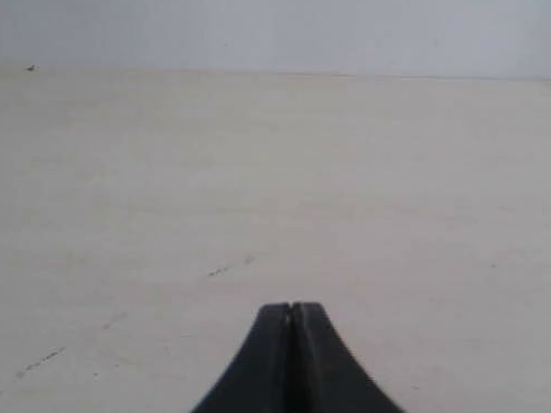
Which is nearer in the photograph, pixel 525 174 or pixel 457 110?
pixel 525 174

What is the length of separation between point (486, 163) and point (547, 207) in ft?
0.238

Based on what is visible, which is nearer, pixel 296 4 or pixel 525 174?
pixel 525 174

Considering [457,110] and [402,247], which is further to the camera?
[457,110]

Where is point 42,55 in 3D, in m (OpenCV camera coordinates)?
(-0.263, -0.171, 0.621)

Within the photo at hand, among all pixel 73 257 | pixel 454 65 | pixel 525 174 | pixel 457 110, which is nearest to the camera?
pixel 73 257

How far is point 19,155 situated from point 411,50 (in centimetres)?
43.8

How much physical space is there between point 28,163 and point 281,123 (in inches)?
9.25

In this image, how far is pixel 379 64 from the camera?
2.116 ft

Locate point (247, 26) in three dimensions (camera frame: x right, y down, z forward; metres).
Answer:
(-0.032, -0.202, 0.610)

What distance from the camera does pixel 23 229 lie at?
400mm

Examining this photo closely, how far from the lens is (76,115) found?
0.540 meters

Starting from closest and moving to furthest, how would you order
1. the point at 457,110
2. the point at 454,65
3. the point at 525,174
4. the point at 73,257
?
1. the point at 73,257
2. the point at 525,174
3. the point at 457,110
4. the point at 454,65

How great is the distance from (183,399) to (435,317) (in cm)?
16.3

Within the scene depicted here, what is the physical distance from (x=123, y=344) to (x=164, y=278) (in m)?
0.056

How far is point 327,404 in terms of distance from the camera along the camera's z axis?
3.05 inches

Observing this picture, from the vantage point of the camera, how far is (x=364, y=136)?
53.3cm

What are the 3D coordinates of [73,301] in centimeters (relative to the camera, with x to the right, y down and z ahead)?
(-12.7, 6.0, 34.7)

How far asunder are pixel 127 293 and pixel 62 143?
208 mm

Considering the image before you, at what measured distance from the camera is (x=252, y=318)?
340 millimetres

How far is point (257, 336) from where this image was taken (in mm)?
99

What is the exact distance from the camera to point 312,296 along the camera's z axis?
0.356 m

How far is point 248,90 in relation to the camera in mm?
604
